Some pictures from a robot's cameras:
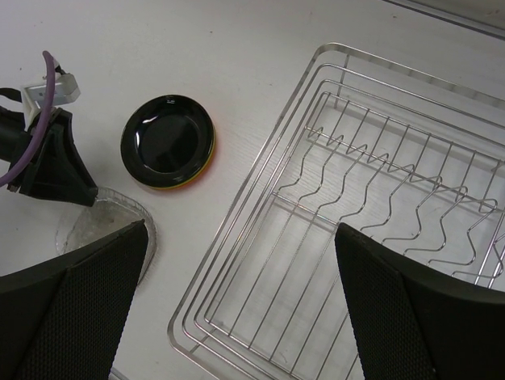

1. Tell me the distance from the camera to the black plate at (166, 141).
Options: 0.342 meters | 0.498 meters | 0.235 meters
0.498 meters
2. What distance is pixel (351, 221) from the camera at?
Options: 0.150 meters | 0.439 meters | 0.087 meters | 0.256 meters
0.439 meters
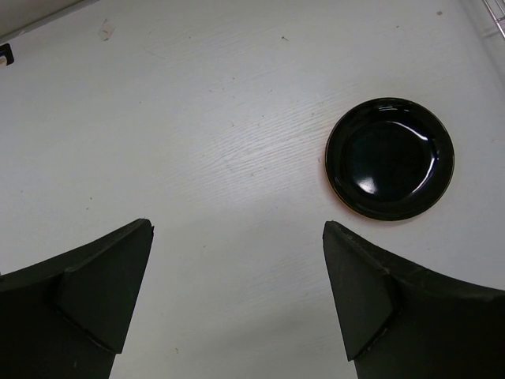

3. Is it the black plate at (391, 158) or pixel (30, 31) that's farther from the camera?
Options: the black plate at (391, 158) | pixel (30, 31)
pixel (30, 31)
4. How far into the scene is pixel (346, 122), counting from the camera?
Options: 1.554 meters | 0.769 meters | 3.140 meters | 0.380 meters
0.380 meters
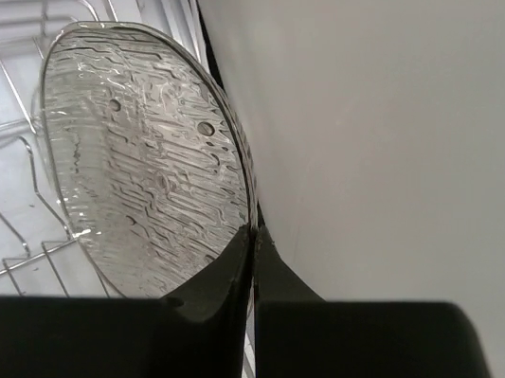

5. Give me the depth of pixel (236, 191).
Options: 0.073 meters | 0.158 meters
0.158 meters
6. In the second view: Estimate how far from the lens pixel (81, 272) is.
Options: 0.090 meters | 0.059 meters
0.090 meters
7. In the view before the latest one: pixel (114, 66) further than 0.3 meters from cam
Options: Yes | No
Yes
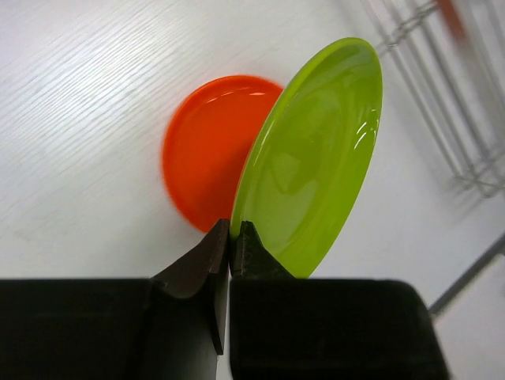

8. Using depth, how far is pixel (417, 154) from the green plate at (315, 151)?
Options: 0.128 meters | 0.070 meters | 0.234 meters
0.234 meters
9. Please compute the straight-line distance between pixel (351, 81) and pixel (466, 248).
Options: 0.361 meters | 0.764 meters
0.361 meters
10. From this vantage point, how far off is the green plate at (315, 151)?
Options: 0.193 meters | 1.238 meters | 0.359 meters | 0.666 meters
0.193 meters
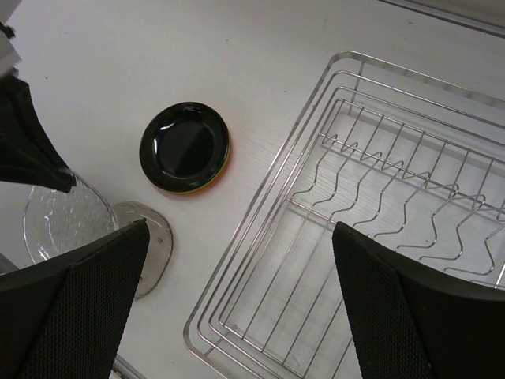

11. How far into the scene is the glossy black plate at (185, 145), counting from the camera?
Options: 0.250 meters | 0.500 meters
0.500 meters
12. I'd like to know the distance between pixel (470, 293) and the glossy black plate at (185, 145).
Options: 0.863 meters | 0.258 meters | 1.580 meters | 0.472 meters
0.472 meters
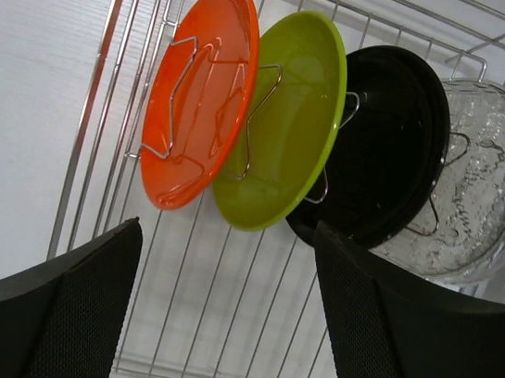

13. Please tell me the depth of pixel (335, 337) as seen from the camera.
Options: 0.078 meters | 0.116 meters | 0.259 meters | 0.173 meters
0.116 meters
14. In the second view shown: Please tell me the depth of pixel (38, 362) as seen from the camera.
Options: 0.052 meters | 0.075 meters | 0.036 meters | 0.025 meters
0.075 meters
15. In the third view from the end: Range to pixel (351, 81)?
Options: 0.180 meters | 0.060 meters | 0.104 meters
0.180 meters
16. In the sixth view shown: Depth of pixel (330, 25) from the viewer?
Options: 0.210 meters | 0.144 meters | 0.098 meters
0.210 meters
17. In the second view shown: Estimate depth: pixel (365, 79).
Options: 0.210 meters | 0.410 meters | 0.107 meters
0.410 meters
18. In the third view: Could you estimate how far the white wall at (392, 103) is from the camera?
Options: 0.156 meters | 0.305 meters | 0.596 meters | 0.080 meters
0.305 meters
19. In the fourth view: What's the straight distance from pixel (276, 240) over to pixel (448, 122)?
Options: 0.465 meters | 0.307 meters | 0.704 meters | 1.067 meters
0.307 meters
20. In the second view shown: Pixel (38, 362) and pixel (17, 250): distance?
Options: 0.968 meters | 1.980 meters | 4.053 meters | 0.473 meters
0.473 meters
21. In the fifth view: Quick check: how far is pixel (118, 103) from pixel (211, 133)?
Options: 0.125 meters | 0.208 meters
0.208 meters
